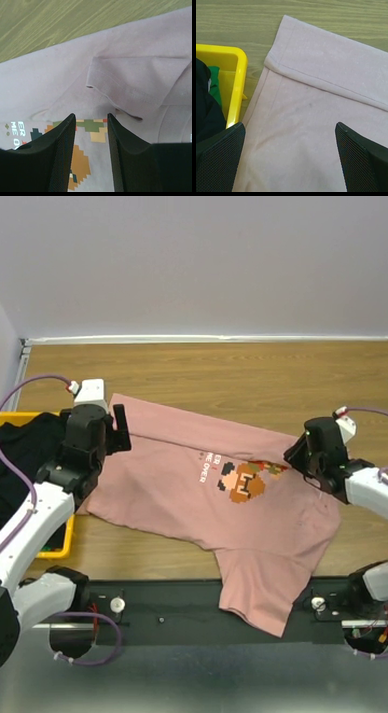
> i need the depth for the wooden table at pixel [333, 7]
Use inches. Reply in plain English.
Somewhere near 14.3 inches.
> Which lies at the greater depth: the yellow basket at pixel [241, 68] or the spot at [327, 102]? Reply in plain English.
The spot at [327, 102] is the farther one.
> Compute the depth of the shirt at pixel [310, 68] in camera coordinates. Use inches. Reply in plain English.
It's roughly 12.8 inches from the lens.
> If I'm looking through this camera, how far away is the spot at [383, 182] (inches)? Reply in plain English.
Around 2.6 inches.
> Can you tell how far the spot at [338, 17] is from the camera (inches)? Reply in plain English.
About 14.1 inches from the camera.
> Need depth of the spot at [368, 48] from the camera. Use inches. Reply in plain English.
The depth is 13.3 inches.
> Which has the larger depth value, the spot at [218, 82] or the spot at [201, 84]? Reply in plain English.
Probably the spot at [218, 82].
